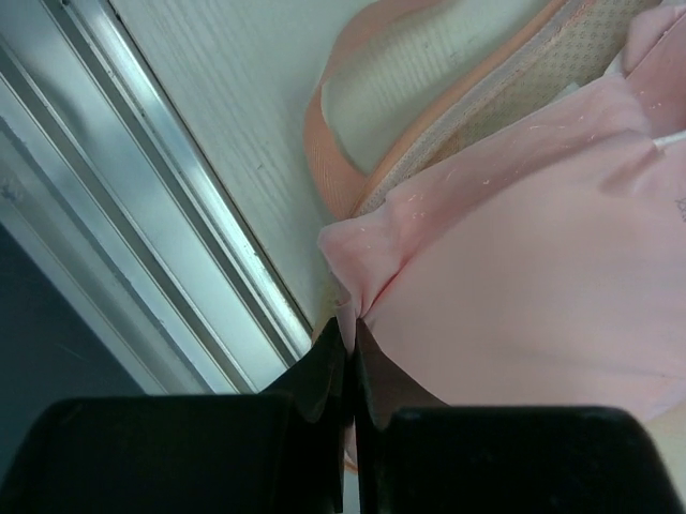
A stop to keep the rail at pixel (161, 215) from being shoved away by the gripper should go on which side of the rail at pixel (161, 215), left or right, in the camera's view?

left

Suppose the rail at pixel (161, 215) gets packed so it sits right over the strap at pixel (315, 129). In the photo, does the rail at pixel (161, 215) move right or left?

right

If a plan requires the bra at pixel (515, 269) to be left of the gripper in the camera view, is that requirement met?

no

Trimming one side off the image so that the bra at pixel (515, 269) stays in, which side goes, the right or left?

left

